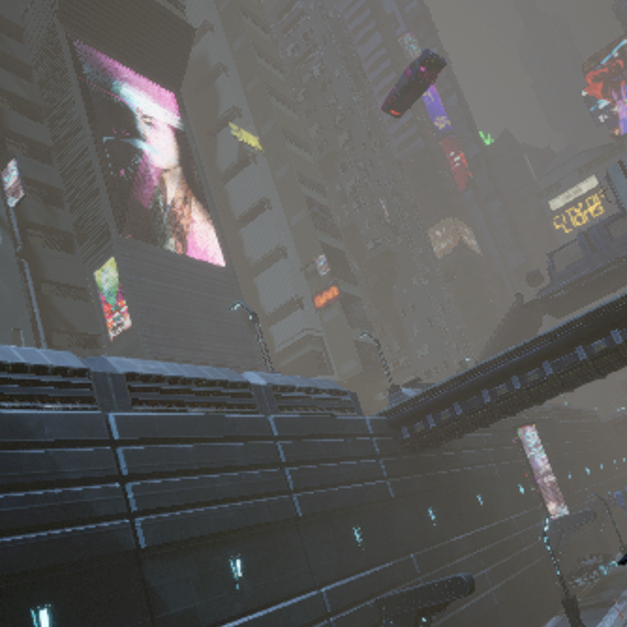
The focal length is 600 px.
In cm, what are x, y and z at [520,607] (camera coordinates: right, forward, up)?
(1065, 2778, -1500)

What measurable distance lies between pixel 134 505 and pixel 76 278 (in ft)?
79.2

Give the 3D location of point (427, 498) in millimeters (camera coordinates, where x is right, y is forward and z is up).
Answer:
(5198, 25900, -8406)

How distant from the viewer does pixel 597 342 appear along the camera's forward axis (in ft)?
69.6

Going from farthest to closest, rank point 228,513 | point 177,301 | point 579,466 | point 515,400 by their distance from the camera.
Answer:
point 579,466 → point 177,301 → point 515,400 → point 228,513

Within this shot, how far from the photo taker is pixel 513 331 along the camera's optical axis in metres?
48.6

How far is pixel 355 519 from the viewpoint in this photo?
21.3 metres

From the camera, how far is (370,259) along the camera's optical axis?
80.6m

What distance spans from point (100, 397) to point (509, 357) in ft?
50.9

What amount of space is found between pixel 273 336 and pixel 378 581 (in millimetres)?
46239

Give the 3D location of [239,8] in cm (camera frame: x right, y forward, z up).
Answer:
(-804, 8016, 3490)

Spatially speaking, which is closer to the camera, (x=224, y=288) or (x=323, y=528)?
(x=323, y=528)

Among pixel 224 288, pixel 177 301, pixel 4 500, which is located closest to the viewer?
pixel 4 500

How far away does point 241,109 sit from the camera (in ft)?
246

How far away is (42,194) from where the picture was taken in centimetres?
3833

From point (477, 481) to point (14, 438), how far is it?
23659 mm

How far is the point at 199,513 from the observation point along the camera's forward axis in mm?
16017

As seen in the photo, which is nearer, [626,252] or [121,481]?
[121,481]

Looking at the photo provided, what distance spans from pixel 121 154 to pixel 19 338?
30.9 meters

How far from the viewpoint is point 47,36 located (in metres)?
42.1

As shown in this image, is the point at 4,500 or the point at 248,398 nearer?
the point at 4,500

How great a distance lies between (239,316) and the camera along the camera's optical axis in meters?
40.8

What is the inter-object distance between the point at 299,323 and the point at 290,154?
825 inches
